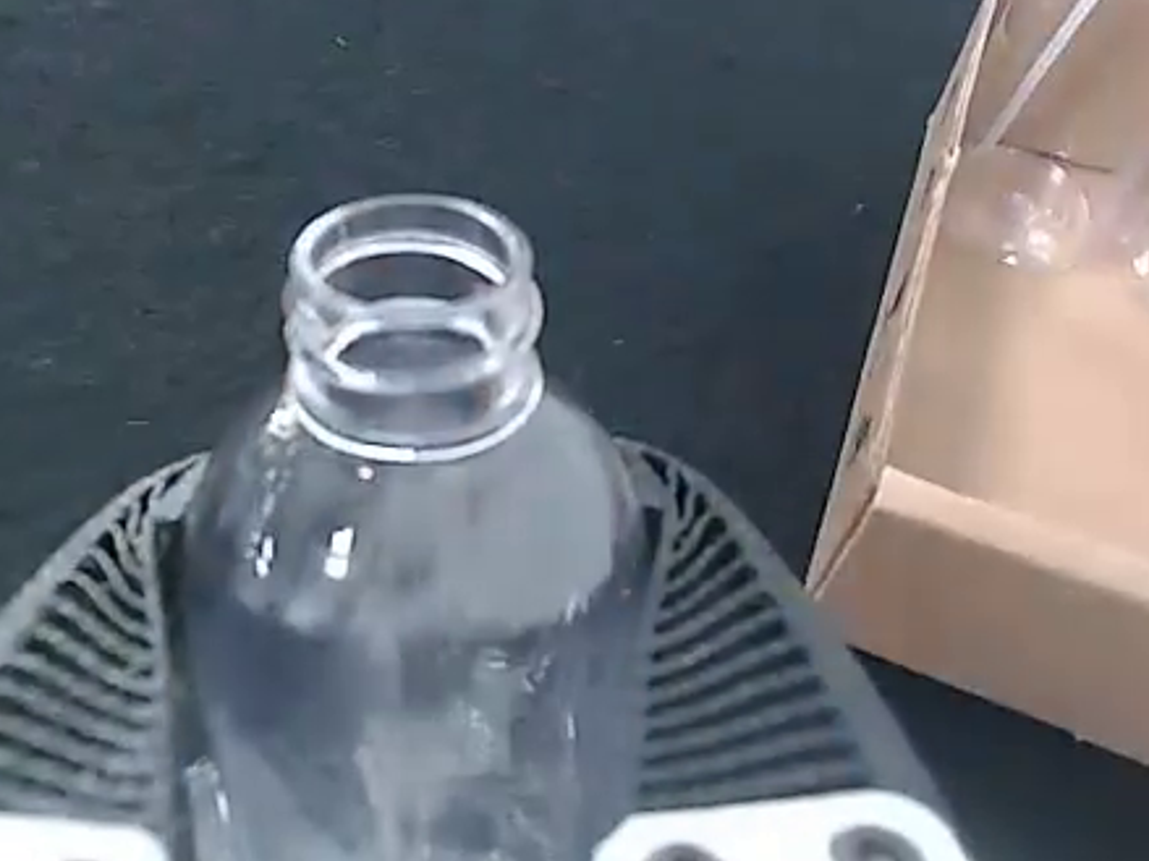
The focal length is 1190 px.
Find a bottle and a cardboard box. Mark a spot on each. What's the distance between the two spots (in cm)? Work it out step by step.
Bottle: pixel (417, 569), depth: about 10.7 cm
Cardboard box: pixel (964, 569), depth: about 18.7 cm
Difference across the image: about 8.4 cm
Depth difference = 18.7 - 10.7 = 8.0 cm
Distance = sqrt(difference across the image^2 + depth difference^2) = sqrt(8.4^2 + 8.0^2) = 11.6 cm
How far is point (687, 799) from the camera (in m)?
0.089
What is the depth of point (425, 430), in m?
0.105
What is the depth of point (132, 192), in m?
0.271
